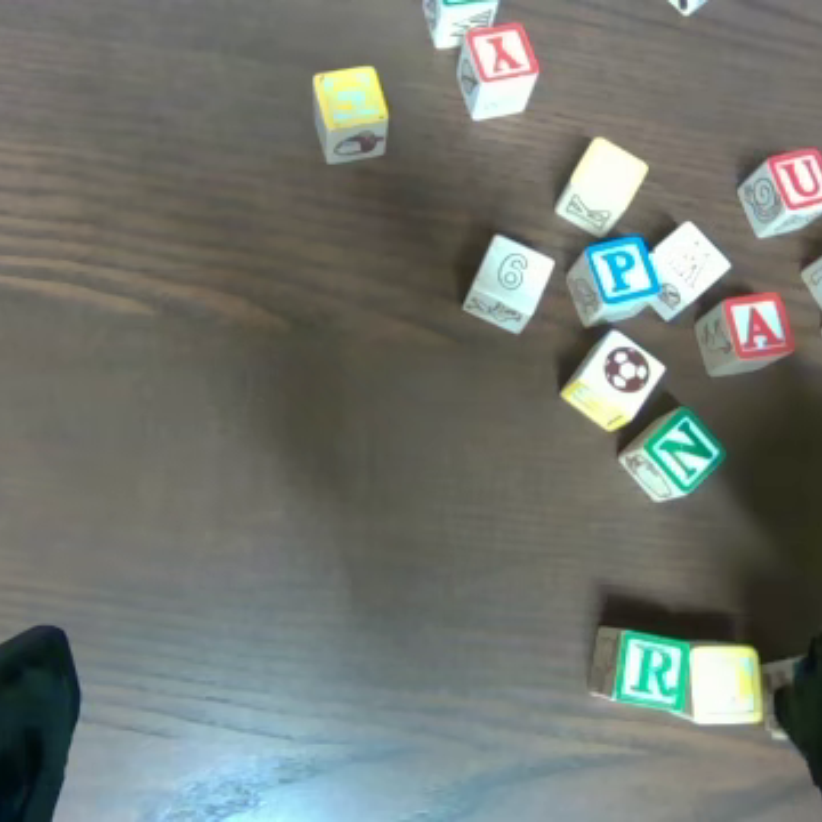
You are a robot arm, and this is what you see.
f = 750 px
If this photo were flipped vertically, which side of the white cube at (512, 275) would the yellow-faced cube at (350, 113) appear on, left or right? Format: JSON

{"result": "left"}

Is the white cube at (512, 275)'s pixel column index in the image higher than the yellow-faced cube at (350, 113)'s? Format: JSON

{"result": "yes"}

